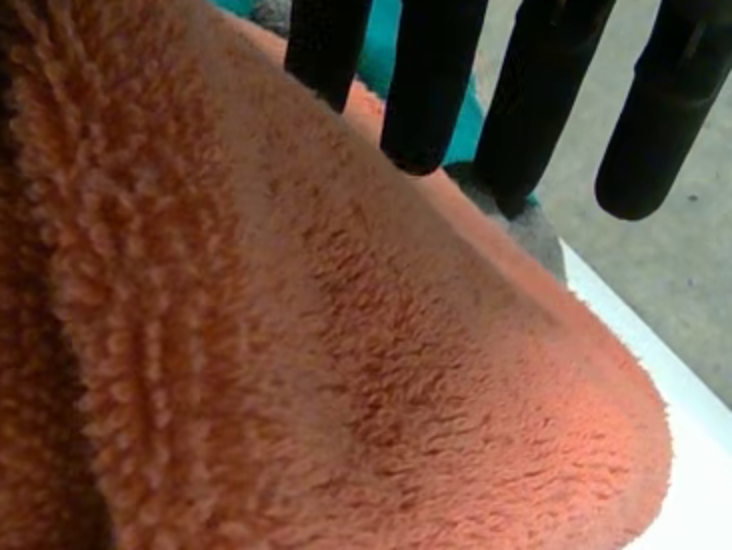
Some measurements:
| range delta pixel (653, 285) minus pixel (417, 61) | 22.0 inches. |
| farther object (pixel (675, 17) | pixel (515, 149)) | Pixel (515, 149). |
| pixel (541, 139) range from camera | 5.7 inches. |
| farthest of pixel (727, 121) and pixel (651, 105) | Pixel (727, 121). |
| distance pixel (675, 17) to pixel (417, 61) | 1.7 inches. |
